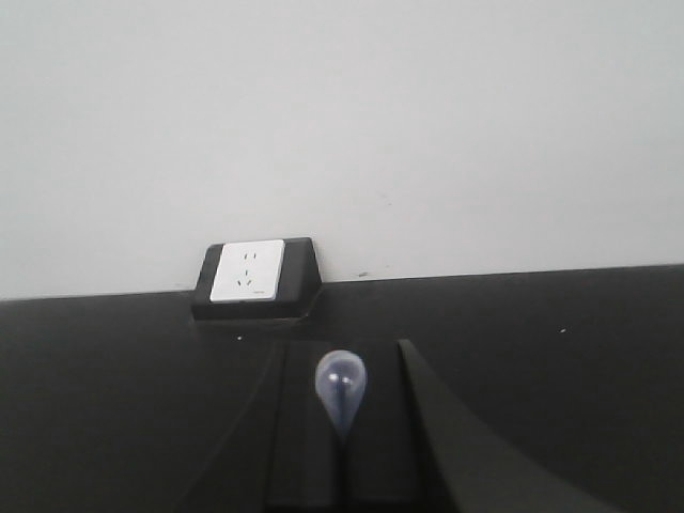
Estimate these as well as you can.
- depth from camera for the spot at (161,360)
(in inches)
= 23
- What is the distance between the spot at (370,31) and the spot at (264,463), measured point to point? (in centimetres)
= 54
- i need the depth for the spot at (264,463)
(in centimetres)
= 8
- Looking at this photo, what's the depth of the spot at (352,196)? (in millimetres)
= 637
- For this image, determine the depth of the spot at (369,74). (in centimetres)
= 58
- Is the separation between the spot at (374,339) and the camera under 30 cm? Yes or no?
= No
